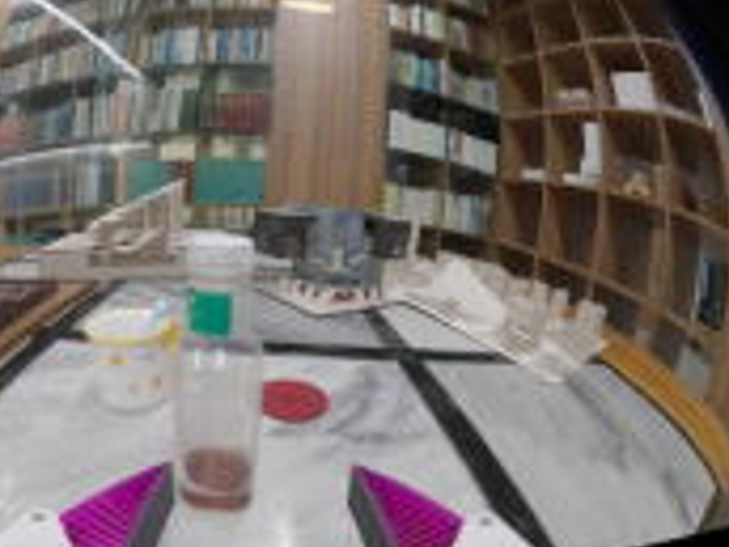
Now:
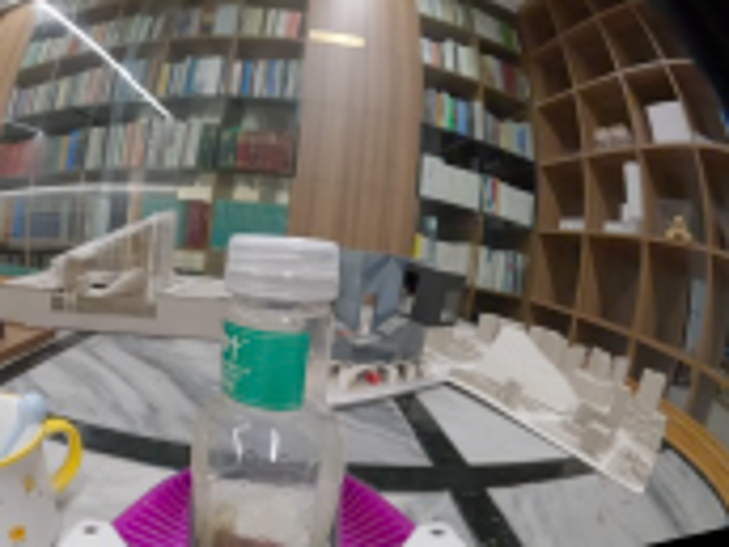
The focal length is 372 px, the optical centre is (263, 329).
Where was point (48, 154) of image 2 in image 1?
[36, 128]
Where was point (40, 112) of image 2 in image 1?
[23, 89]
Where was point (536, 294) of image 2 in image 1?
[501, 235]
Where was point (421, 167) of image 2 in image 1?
[389, 121]
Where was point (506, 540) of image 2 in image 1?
[434, 387]
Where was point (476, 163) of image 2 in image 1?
[444, 116]
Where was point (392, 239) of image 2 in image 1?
[362, 186]
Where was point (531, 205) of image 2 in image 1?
[495, 155]
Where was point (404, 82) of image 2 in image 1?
[372, 45]
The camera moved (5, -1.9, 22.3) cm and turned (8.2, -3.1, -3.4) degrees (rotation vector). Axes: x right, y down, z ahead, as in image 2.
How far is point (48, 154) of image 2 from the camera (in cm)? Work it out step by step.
Same point in image 1: (36, 128)
Lens distortion: too large to triangulate
Depth ≈ 206.4 cm
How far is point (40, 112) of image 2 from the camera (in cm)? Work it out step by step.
Same point in image 1: (23, 89)
Lens distortion: too large to triangulate
Depth ≈ 197.4 cm
